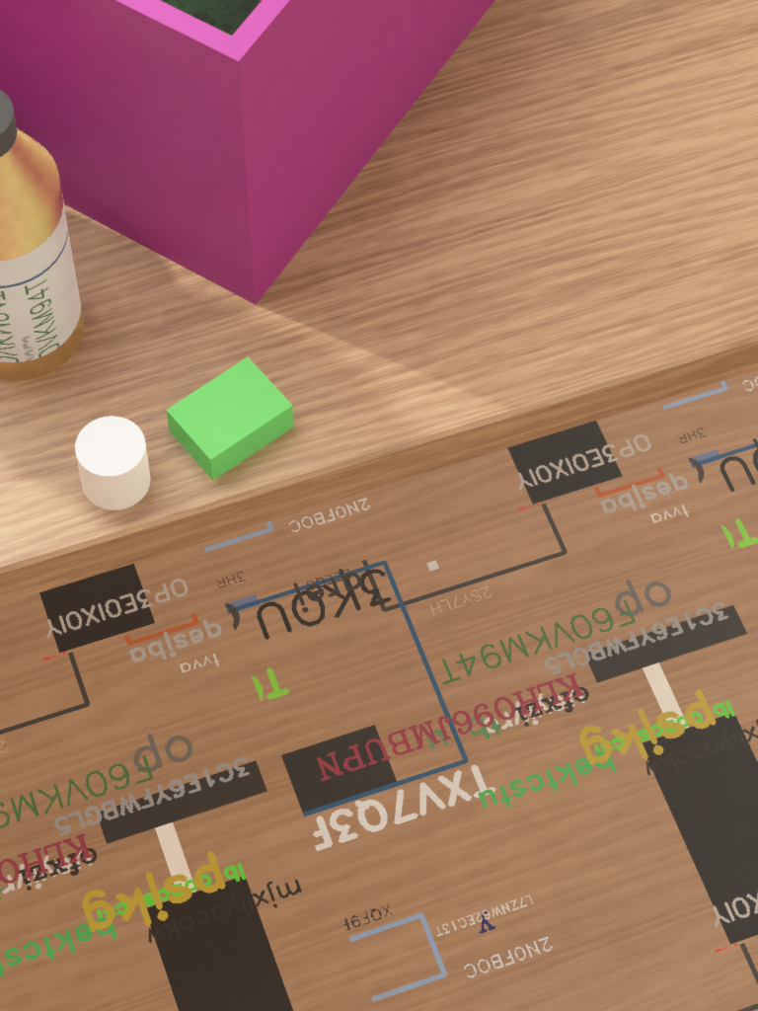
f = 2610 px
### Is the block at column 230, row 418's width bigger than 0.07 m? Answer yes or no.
no

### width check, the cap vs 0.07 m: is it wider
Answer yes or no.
no

